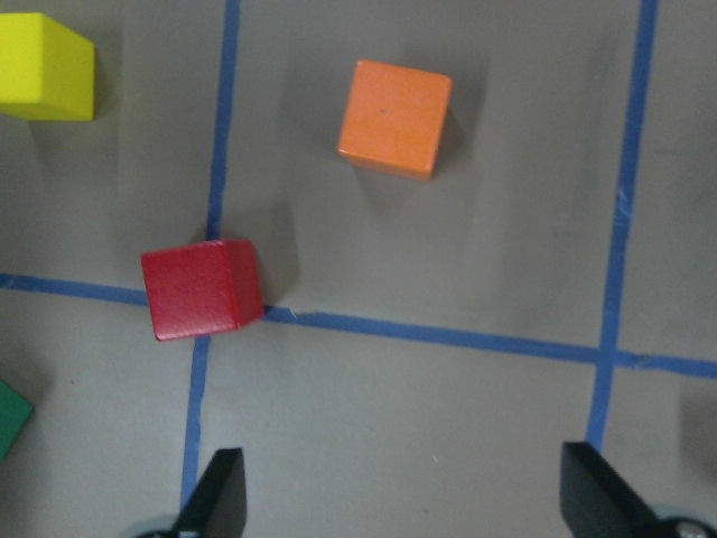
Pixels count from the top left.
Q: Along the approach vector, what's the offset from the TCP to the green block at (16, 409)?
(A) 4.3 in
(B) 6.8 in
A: B
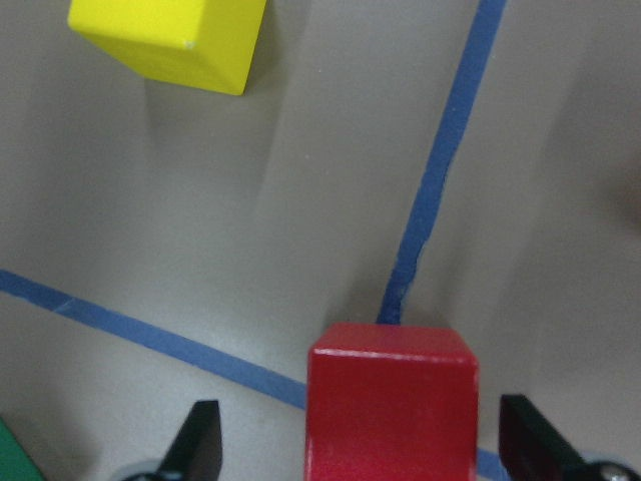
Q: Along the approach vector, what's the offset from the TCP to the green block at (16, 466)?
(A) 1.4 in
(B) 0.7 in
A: A
